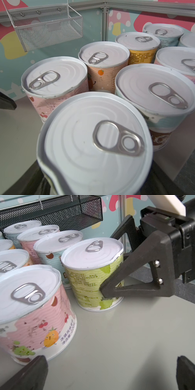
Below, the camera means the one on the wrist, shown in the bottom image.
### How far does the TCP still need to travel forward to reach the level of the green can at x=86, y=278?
6.7 centimetres

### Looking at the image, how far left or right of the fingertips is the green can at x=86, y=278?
2.3 centimetres to the left

